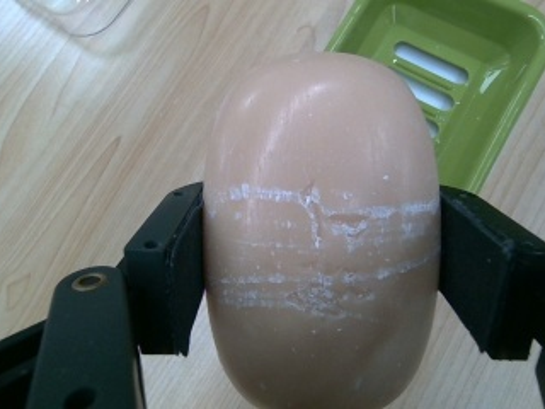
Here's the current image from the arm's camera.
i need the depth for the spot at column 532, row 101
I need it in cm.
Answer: 19.7
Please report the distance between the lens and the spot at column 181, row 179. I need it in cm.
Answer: 21.3
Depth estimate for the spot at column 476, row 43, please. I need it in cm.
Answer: 19.2
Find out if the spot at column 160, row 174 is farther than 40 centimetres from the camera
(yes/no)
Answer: no
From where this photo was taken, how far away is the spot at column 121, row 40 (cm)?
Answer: 23.6
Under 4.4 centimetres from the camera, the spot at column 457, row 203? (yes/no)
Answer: no
